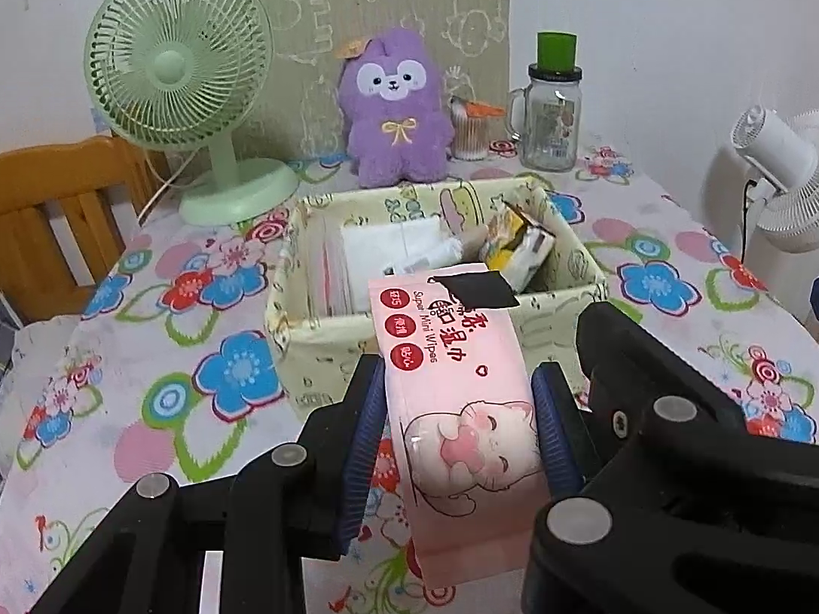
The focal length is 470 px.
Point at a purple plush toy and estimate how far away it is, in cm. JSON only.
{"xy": [394, 116], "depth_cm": 56.7}
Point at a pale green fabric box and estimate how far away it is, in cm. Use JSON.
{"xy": [316, 349], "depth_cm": 23.6}
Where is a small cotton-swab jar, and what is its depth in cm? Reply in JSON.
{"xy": [473, 130], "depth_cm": 63.9}
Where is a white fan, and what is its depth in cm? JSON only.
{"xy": [806, 183], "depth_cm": 64.9}
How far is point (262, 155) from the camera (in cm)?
68.2
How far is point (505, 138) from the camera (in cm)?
73.1
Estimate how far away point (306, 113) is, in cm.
66.2
